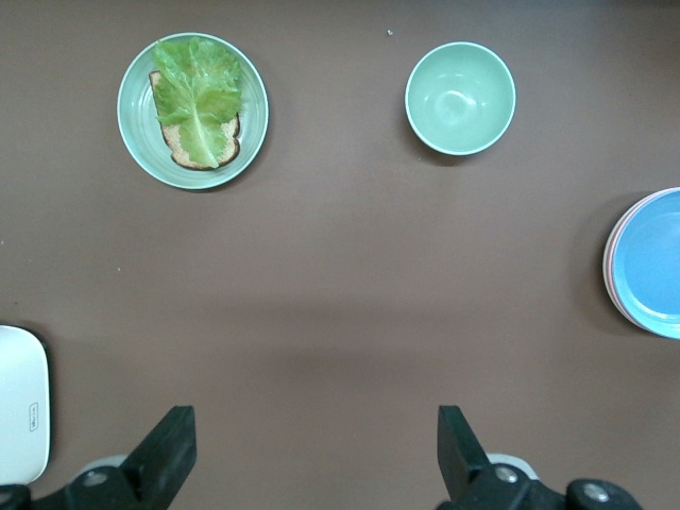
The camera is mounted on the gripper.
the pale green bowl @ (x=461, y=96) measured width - 137 millimeters.
